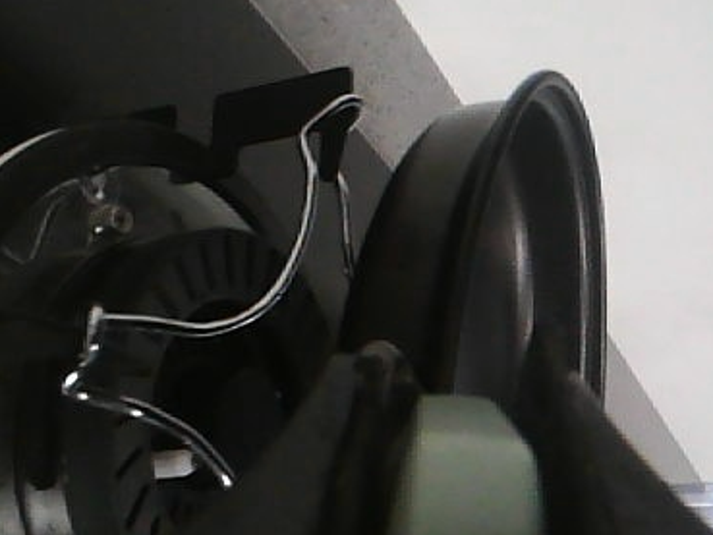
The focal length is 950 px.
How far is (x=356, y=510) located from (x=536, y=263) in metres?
0.185

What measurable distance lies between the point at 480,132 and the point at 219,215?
0.513 ft

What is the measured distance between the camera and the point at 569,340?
27.7 centimetres

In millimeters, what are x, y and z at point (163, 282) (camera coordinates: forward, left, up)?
(250, 49, -4)

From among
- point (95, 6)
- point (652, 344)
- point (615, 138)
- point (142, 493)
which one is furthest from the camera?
point (652, 344)

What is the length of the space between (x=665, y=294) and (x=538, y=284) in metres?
0.504

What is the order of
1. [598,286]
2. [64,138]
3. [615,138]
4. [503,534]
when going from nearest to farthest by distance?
[503,534], [64,138], [598,286], [615,138]

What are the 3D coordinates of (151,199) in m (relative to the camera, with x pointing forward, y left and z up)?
(0.287, 0.060, 0.020)

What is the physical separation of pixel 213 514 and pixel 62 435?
0.152 metres

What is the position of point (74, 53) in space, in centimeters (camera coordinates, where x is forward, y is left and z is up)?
(29.1, 8.3, 6.4)

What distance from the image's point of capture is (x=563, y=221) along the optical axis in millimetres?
266

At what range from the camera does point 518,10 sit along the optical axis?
475mm

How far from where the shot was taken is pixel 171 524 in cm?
24.2

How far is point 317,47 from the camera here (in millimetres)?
419

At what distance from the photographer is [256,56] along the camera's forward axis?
375 millimetres

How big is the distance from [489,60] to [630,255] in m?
0.241

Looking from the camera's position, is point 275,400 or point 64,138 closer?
point 64,138

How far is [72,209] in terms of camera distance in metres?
0.258

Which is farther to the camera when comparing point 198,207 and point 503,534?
point 198,207

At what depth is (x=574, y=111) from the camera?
245 millimetres

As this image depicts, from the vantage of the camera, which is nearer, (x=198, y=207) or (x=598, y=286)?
(x=598, y=286)

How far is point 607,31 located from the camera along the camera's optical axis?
477 mm

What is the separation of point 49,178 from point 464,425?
0.586 ft
